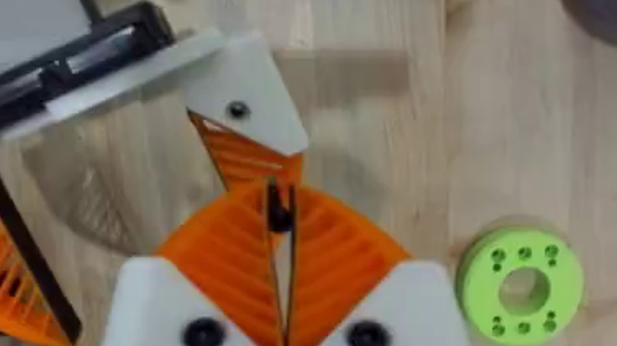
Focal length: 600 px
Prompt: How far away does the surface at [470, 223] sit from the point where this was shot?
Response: 45.2 cm

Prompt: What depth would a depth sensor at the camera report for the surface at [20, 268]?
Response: 26.1 cm

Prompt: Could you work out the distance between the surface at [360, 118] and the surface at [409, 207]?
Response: 7.5 cm

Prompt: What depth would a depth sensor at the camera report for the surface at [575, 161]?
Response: 45.3 cm

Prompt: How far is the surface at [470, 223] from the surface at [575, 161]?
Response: 8.8 cm

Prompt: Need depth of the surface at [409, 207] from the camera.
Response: 44.5 cm

